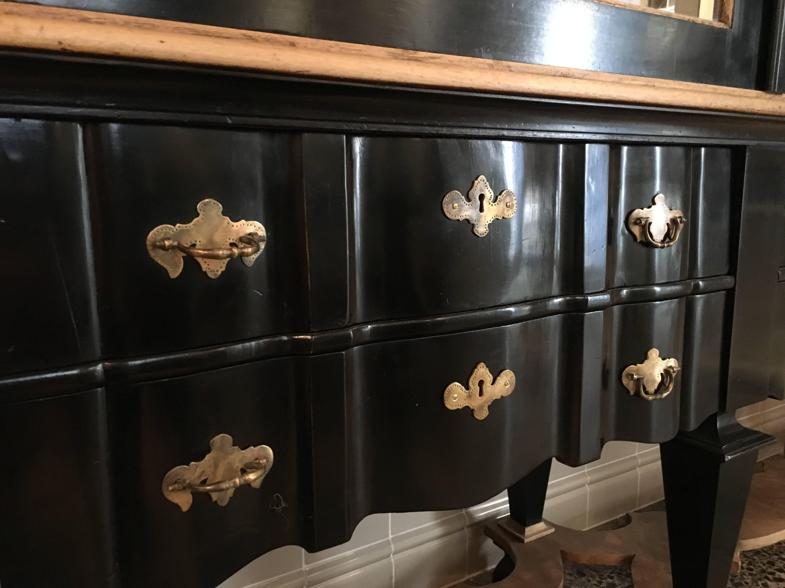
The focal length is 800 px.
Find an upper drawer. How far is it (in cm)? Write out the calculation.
Position in the image: (534, 222)
Endpoints: (355, 231), (728, 206)
Apparent span = sqrt((728 - 355)**2 + (231 - 206)**2) = 374 px
Actual span ~ 37.8 cm
Depth = focal length * actual span / apparent span = 800 * 37.8 / 374 = 80.9 cm
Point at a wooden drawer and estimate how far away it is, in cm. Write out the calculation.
Position in the image: (524, 418)
Endpoints: (352, 446), (716, 346)
Apparent span = sqrt((716 - 352)**2 + (446 - 346)**2) = 377 px
Actual span ~ 39.5 cm
Depth = focal length * actual span / apparent span = 800 * 39.5 / 377 = 83.8 cm
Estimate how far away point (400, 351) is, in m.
0.760
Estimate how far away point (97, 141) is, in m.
0.619
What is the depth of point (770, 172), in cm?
97.0
